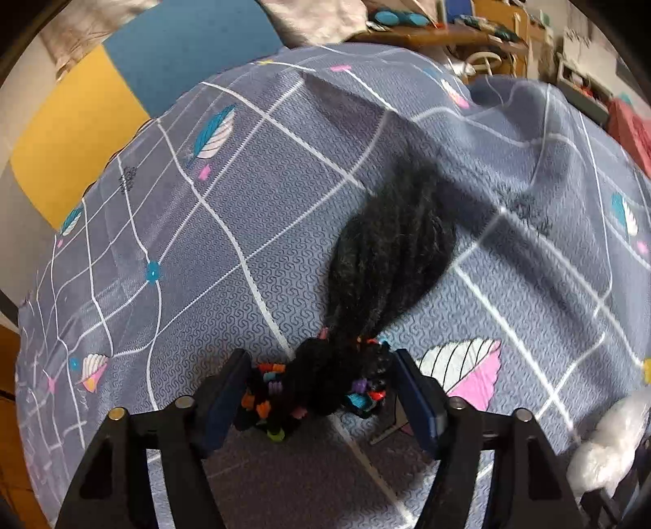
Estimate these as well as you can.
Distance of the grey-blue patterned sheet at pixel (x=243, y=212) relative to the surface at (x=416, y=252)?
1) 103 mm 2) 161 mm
2)
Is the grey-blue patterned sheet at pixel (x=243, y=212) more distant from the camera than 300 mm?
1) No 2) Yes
1)
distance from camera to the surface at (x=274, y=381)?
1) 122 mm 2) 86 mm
1)
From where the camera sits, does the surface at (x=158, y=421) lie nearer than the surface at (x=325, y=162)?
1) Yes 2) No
1)
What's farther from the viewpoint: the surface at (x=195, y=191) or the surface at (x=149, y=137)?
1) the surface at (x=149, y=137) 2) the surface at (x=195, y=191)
1)
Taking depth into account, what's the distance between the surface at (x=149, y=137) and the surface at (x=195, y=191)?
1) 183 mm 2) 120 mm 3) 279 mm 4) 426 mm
3)
